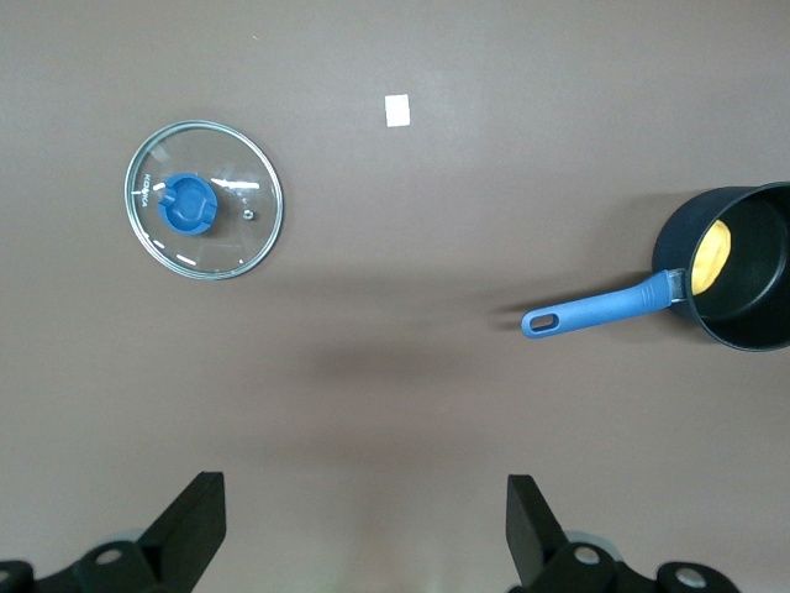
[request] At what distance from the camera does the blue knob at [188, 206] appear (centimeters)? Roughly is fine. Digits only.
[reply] 49
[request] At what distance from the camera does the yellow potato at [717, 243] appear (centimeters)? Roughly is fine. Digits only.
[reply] 50
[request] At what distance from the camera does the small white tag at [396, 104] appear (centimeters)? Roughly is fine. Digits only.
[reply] 50
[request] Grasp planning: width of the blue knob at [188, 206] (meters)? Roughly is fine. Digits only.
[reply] 0.06
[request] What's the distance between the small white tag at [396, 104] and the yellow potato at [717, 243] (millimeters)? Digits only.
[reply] 372
